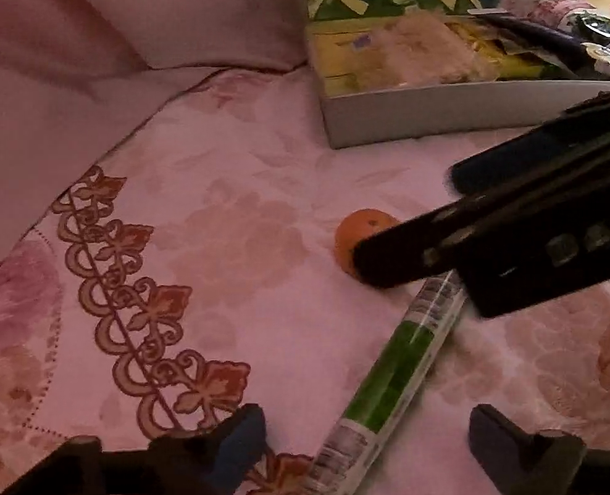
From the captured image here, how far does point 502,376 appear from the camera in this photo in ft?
0.542

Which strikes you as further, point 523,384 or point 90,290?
point 90,290

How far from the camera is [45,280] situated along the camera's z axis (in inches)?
8.69

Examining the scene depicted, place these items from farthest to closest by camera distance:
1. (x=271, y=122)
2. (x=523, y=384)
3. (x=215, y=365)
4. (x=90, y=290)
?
(x=271, y=122) → (x=90, y=290) → (x=215, y=365) → (x=523, y=384)

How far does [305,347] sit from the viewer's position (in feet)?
0.609

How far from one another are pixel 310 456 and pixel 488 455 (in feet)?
0.225

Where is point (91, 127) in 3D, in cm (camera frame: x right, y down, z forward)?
(-15.8, -9.1, 30.4)

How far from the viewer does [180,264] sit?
0.726 ft

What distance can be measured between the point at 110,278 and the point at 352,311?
0.407ft

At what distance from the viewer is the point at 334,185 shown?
0.813 ft

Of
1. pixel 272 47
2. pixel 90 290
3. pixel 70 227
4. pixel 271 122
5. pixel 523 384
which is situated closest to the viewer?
pixel 523 384

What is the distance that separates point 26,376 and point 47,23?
27.2 centimetres

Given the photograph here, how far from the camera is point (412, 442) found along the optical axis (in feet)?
0.507

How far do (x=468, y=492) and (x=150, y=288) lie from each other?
0.549 feet

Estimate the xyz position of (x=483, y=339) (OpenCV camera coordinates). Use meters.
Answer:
(0.074, 0.038, 0.177)

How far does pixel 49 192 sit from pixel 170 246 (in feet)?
0.354

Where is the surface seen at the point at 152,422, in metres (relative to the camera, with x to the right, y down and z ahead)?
(-0.065, 0.070, 0.172)

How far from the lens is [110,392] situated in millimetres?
182

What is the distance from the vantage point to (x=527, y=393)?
15.9 centimetres

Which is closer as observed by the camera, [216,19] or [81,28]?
[81,28]

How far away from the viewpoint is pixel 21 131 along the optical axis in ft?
0.970

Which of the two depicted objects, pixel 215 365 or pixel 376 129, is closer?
pixel 215 365

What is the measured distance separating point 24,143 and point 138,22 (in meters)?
0.131
